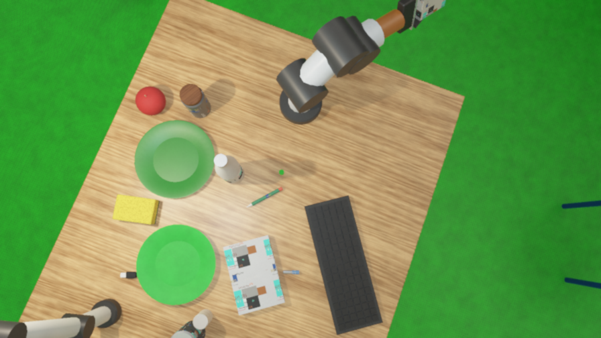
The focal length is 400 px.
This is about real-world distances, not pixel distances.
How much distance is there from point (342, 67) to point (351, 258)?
520 millimetres

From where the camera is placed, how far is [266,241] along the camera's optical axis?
1.10m

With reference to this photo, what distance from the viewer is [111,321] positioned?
1047mm

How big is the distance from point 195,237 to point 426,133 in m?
0.73

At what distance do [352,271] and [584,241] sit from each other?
167.6 centimetres

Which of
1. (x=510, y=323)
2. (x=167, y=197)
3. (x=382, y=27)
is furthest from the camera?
(x=510, y=323)

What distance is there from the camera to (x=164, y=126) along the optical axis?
3.775 ft

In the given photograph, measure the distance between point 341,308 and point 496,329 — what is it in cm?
134.7

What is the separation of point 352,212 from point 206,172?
43.0cm

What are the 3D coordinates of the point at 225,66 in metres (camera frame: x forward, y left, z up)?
(1.199, 0.226, 0.308)

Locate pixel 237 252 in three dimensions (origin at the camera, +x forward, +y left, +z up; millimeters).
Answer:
(1095, 173, -228)

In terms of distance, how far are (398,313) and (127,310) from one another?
138.0 centimetres

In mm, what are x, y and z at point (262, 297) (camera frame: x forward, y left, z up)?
(1079, 102, -346)

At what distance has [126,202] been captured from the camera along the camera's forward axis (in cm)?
109.1

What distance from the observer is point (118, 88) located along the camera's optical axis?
2150 millimetres

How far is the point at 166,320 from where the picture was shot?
108.4cm

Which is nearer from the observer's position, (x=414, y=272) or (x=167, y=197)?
(x=167, y=197)

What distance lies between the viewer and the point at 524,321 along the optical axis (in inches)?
79.86

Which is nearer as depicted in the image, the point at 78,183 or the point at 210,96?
the point at 210,96

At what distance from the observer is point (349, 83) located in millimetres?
1202

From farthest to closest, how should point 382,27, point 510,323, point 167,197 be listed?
point 510,323 > point 167,197 > point 382,27

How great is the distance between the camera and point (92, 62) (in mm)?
2167
